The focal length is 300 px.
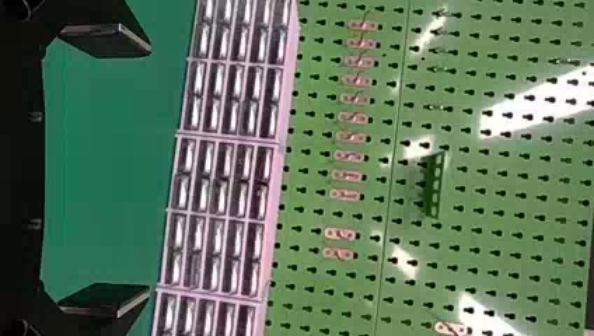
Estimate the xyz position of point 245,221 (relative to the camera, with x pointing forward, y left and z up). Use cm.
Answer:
(62.7, 10.9, -10.6)

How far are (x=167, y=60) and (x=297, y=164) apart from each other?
1.235ft

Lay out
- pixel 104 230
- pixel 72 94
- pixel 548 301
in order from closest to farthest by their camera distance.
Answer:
1. pixel 72 94
2. pixel 104 230
3. pixel 548 301

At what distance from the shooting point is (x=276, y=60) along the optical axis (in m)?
0.648

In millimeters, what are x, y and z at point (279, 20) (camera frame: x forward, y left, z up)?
(646, 41, 323)

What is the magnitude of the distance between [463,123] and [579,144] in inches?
11.28

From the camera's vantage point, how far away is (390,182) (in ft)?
2.521

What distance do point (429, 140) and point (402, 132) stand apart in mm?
70

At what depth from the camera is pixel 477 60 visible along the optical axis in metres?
0.773

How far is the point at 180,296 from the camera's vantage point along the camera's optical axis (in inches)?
24.65

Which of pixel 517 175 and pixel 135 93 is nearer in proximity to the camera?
pixel 135 93

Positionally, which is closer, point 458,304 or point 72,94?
point 72,94

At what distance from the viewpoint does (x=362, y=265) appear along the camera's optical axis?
0.763 meters

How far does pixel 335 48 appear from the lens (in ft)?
2.609

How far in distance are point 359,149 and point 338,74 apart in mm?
203

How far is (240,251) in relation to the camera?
24.73 inches

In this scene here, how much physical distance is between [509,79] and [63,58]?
3.064 ft

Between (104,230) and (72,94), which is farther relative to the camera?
(104,230)

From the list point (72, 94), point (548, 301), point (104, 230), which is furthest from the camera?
point (548, 301)

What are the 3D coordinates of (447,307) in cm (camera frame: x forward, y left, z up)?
(74.9, -37.3, -34.1)

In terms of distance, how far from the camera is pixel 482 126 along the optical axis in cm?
76.2

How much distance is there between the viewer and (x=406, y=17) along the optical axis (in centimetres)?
78.8

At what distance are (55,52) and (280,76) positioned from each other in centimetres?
38.7
